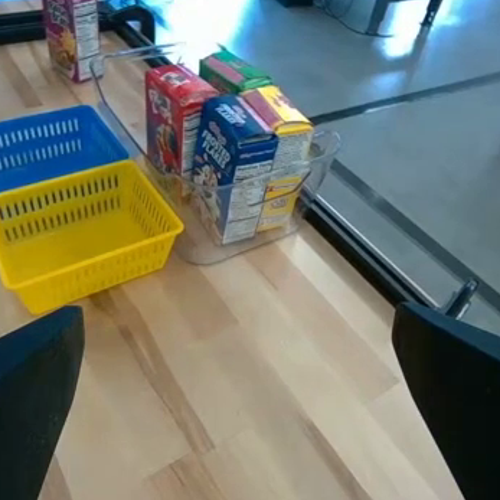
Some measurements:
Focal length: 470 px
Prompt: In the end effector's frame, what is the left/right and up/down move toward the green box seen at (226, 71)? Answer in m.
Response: Right: 0.010 metres, then up: 0.060 metres

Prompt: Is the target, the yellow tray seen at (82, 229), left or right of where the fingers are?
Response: Left

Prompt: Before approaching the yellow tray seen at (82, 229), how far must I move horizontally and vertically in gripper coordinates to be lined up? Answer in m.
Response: Left: 0.133 metres, then down: 0.088 metres

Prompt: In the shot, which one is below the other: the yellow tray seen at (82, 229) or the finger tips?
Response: The finger tips

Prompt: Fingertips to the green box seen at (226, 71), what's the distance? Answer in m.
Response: 0.406 metres

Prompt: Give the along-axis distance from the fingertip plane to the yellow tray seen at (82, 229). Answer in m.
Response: 0.349 metres

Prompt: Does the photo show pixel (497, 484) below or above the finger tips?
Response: Below

